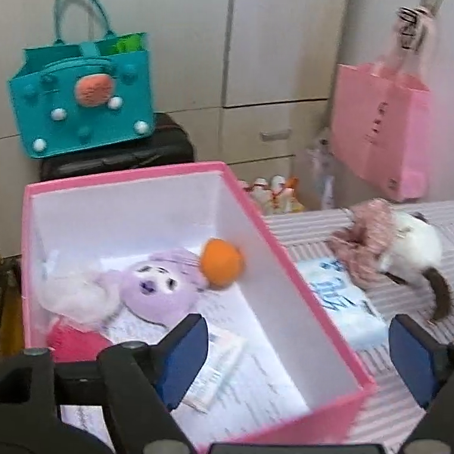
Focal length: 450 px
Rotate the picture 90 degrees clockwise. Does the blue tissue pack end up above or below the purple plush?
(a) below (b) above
a
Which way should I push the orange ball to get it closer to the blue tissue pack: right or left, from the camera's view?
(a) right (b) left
a
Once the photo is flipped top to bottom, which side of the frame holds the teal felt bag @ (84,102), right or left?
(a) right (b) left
b
